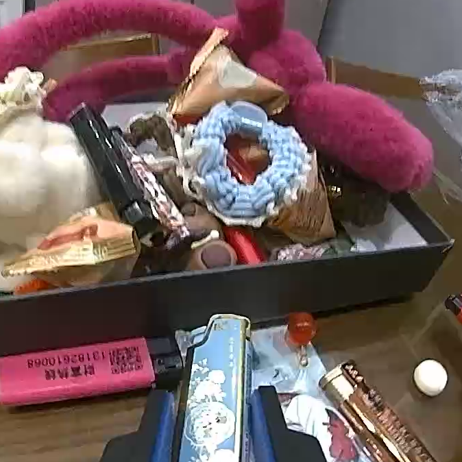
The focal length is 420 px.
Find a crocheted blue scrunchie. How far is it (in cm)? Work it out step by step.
Position in the image: (240, 203)
Edge pixels: (187, 149), (299, 190)
Size in the image = √((299 − 187)² + (190 − 149)²) = 119 px
Physical size ≈ 5.4 cm
Distance = focal length × physical size / size in the image = 420 × 5.4 / 119 = 19.1 cm
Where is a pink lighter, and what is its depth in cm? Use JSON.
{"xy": [61, 374], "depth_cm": 16.2}
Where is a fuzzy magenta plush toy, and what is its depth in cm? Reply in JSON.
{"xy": [347, 123], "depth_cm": 20.3}
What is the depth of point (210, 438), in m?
0.118
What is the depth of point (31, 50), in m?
0.188
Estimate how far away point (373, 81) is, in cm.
58.7
